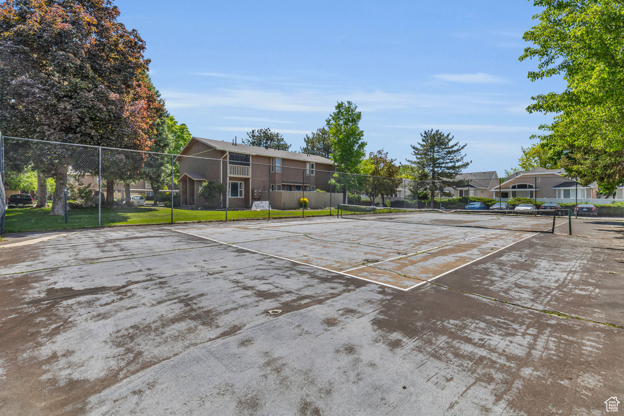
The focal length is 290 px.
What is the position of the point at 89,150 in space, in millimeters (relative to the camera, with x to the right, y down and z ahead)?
(-11640, -2992, 15227)

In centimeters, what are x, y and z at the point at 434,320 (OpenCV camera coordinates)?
(142, 131, 338)

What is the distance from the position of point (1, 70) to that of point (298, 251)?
17.8m

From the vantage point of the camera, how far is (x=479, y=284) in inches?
190

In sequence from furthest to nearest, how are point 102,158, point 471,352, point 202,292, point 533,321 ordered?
point 102,158 > point 202,292 > point 533,321 > point 471,352

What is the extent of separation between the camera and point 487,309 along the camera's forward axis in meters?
3.75

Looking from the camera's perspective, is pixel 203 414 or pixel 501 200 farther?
pixel 501 200

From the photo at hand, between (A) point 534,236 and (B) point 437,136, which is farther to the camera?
(B) point 437,136

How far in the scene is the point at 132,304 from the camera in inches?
149

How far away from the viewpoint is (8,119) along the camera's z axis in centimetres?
1451

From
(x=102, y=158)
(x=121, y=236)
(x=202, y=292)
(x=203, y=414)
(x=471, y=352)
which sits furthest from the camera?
(x=102, y=158)

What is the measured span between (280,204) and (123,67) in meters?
14.7

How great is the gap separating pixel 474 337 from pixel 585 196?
52.8 m

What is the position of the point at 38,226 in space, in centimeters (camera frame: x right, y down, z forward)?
(-1075, 74, 1145)

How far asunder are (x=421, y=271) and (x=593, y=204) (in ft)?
108

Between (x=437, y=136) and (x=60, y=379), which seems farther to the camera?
(x=437, y=136)

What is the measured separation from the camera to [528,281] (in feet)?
16.8

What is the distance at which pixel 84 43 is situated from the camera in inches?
577

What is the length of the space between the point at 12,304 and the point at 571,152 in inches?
1009

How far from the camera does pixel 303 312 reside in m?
3.56

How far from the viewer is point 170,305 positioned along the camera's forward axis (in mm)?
3771

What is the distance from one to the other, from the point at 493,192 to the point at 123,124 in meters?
55.0

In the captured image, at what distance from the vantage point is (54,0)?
15156 millimetres
